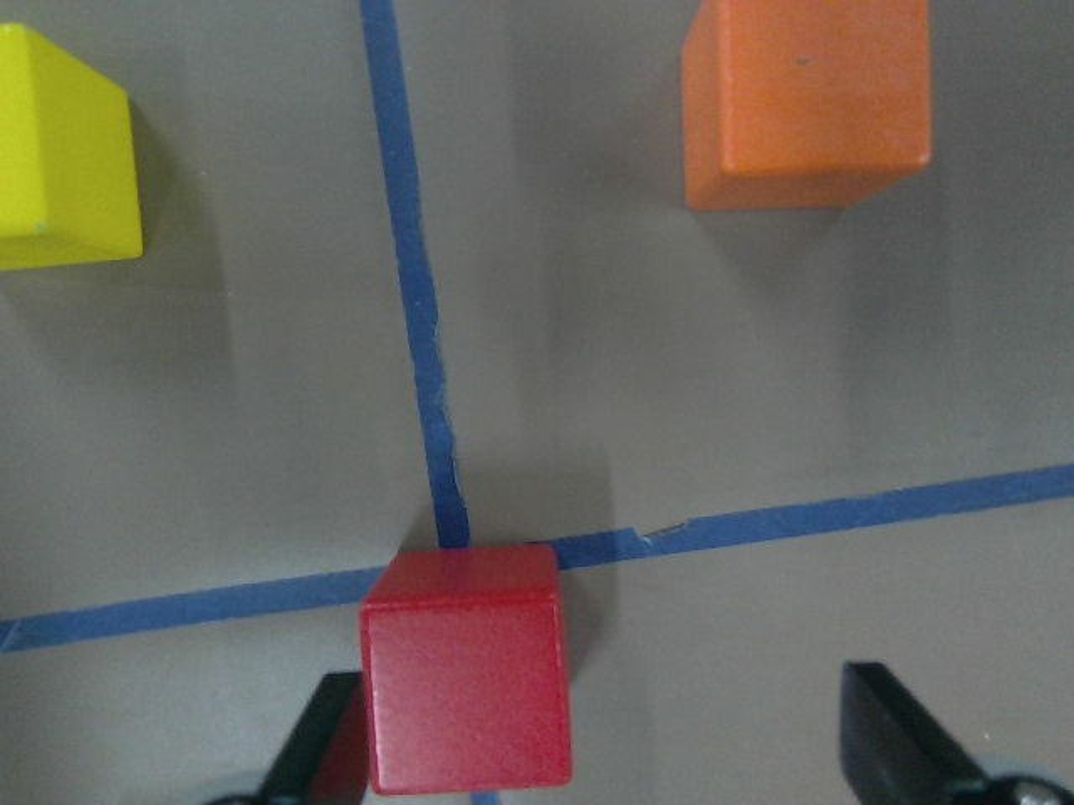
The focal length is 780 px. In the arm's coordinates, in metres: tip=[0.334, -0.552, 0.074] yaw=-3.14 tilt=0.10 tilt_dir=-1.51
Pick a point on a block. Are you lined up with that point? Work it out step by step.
Block: pixel (808, 96)
Spot straight below the gripper: (583, 598)
Gap right in the image ≈ 0.052 m
Gap up in the image ≈ 0.130 m
Image right, in the arm's axes = (cos(yaw), sin(yaw)) = (cos(-3.14), sin(-3.14)) = (-1.000, -0.002)
Image up, in the arm's axes = (-sin(yaw), cos(yaw)) = (0.002, -1.000)
Move = gap right × image right + gap up × image up = 0.052 × (-1.000, -0.002) + 0.130 × (0.002, -1.000) = (-0.052, -0.130) m
Goal = tip + move = (0.334, -0.552) + (-0.052, -0.130) = (0.282, -0.682) m
Length of the move = √((-0.052)² + (-0.130)²) = 0.140 m
Lined up (within 0.02 m)? 0.140 ≥ 0.02, so no
